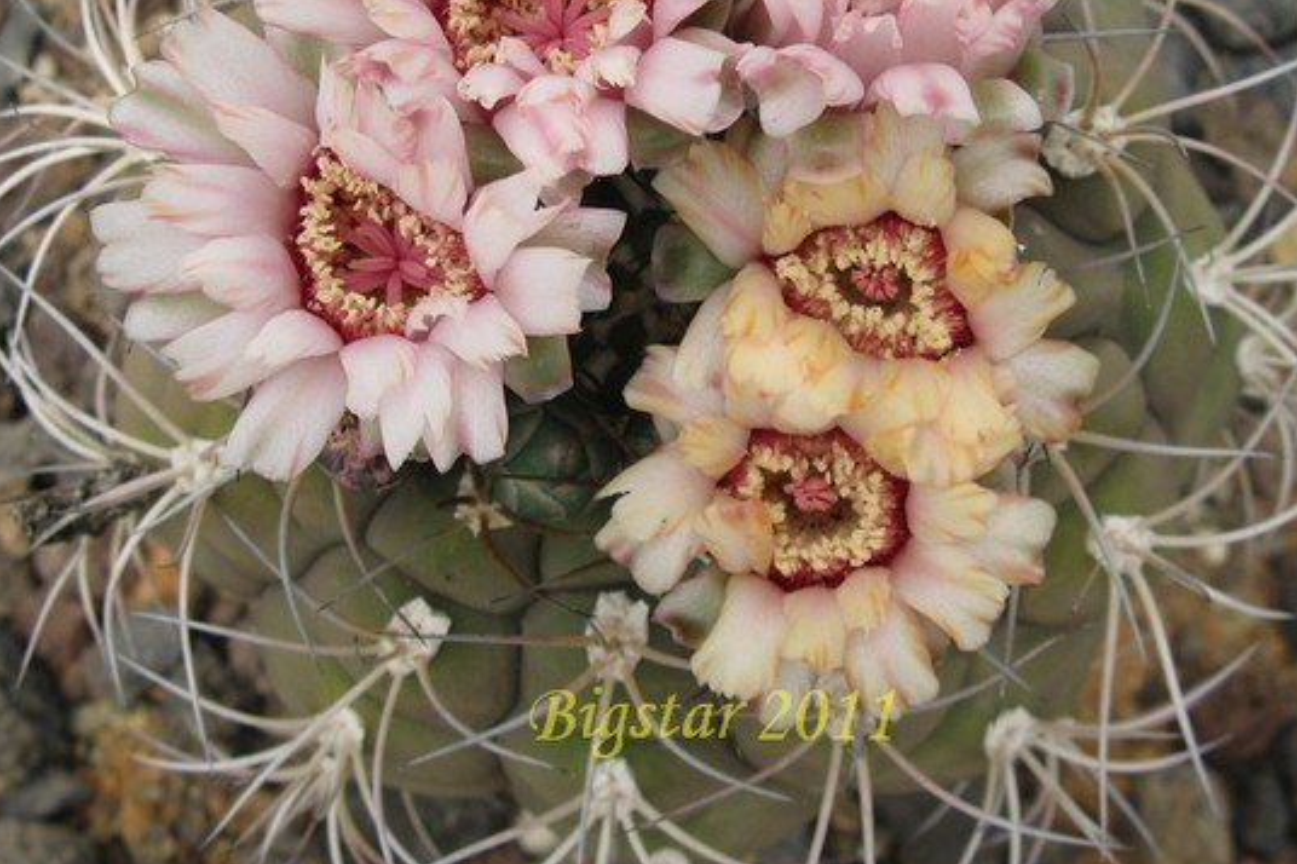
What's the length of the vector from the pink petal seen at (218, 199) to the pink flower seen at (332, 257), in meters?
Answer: 0.012 m.
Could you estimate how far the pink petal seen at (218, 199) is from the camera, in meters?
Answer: 0.265 m.
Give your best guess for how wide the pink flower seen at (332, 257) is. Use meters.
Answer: 0.046 m.
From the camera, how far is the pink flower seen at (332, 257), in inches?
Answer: 10.6 in.
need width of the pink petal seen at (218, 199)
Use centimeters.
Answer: 0.6 cm.
